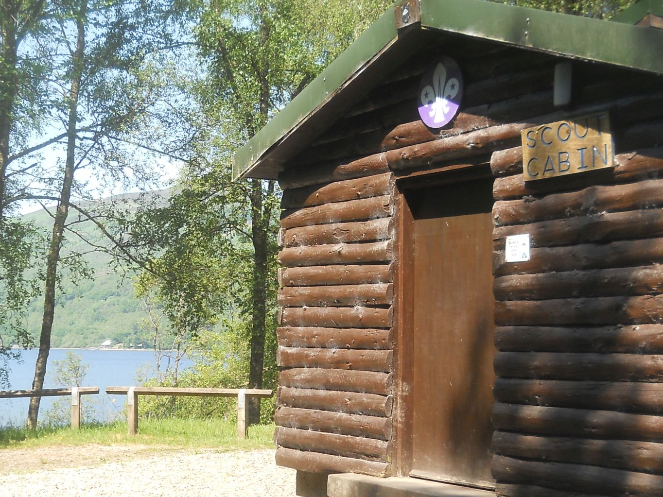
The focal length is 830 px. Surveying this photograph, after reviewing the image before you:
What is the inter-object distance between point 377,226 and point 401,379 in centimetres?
139

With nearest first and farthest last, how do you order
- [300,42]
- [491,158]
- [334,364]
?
[491,158] → [334,364] → [300,42]

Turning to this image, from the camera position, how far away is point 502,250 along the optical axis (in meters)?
6.34

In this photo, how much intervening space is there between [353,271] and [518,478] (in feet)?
8.19

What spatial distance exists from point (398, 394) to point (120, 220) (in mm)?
16262

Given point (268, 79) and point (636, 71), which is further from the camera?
point (268, 79)

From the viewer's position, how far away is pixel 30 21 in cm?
2123

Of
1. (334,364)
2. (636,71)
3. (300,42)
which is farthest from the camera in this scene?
(300,42)

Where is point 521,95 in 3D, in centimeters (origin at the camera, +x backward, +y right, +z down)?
(-633, 145, -117)

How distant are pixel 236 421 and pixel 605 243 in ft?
37.5

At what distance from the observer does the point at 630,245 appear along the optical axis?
5464 mm

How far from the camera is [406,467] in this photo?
7.25 meters

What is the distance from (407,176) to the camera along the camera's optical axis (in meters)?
7.27

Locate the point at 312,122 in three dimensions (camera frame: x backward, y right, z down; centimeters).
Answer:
(-795, -18, -121)

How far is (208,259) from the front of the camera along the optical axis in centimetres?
2166

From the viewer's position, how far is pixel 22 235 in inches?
793

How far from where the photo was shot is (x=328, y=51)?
821 inches

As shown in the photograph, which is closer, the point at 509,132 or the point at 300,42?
the point at 509,132

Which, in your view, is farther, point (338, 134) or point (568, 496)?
point (338, 134)

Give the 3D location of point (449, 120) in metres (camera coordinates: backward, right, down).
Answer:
(-6.86, 0.98, -1.06)

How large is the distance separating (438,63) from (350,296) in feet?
7.43

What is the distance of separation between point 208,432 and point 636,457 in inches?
443

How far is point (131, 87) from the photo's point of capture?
22.8m
